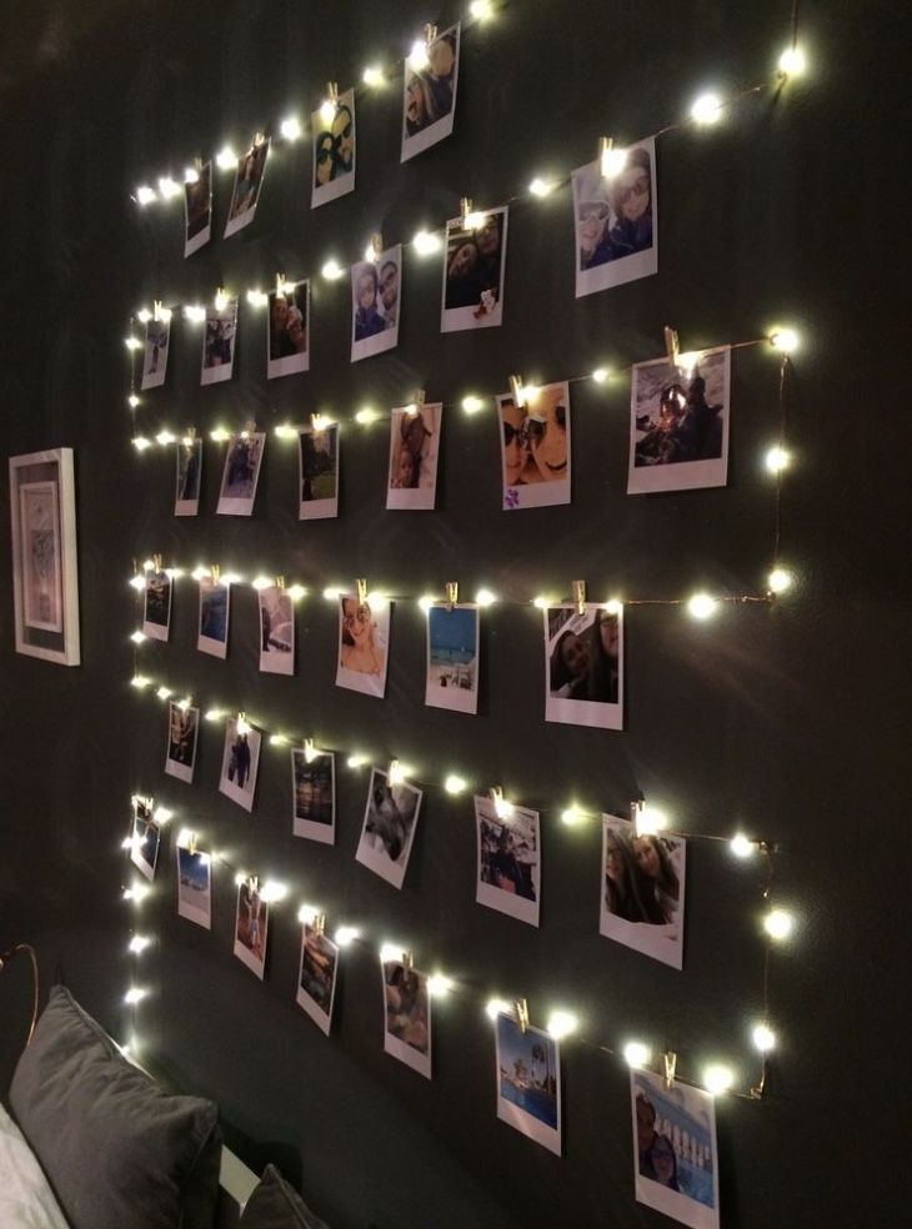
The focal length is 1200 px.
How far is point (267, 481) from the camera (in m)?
1.27
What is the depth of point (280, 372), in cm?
123.6
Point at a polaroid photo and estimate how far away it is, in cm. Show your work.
Location: (616, 221)
Endpoints: (602, 289), (632, 145)
Size in pixels = sqrt((632 - 602)^2 + (289 - 145)^2) = 147 px
Real size ≈ 11.6 cm
Depth = focal length * real size / size in pixels = 1200 * 11.6 / 147 = 94.7 cm
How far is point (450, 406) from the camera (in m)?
1.07
